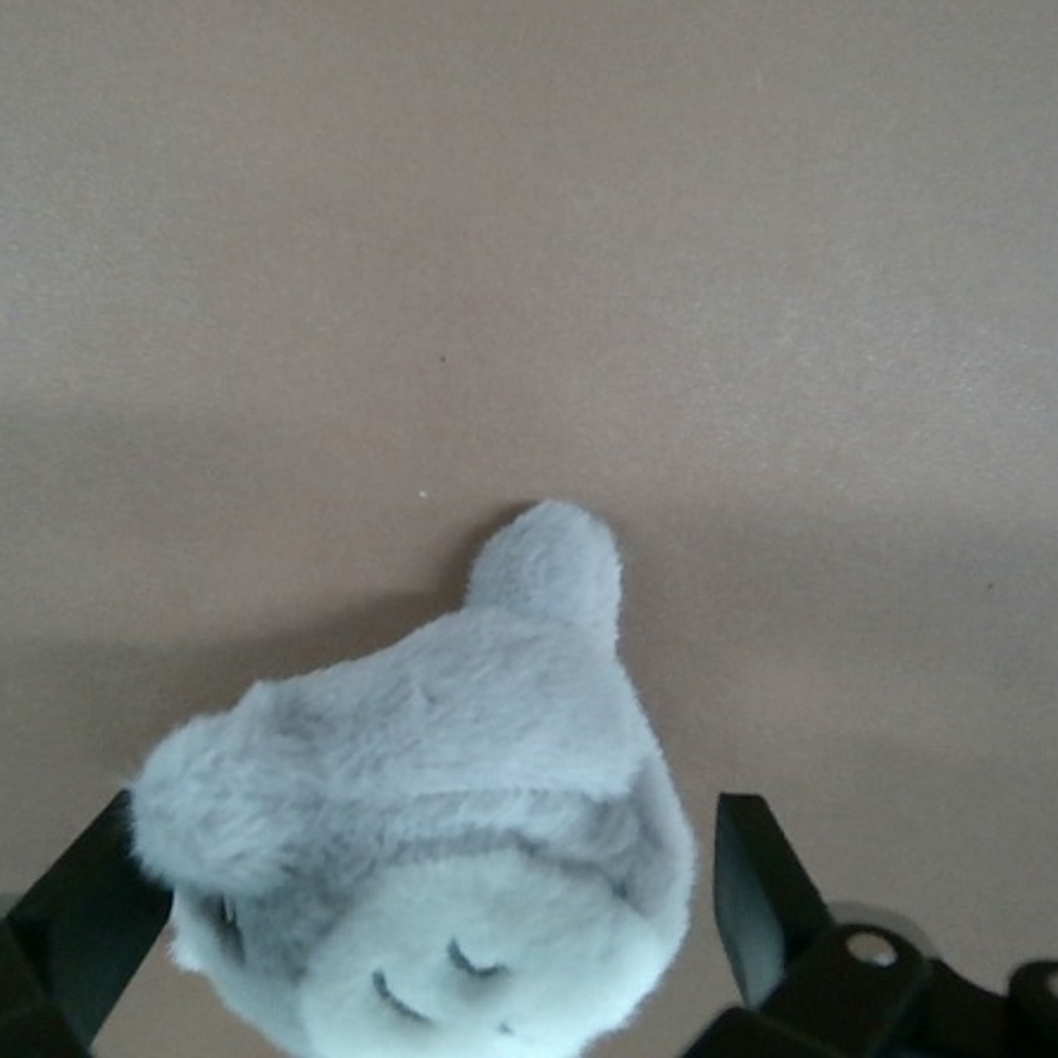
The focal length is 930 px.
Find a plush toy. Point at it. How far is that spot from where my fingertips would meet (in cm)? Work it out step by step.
Where the fingertips would meet: pixel (442, 845), depth ≈ 16.4 cm
Plush toy: pixel (422, 849), depth ≈ 13.1 cm
Forward = object depth - fingertip depth = 13.1 - 16.4 = -3.3 cm
Right of the fingertips ≈ -0.1 cm
Down from the fingertips ≈ -1.2 cm
Distance = sqrt(forward^2 + right^2 + down^2) = sqrt((-3.3)^2 + (-0.1)^2 + (-1.2)^2) = 3.5 cm
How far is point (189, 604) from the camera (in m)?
0.191
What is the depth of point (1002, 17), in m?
0.195
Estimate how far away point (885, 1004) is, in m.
0.096
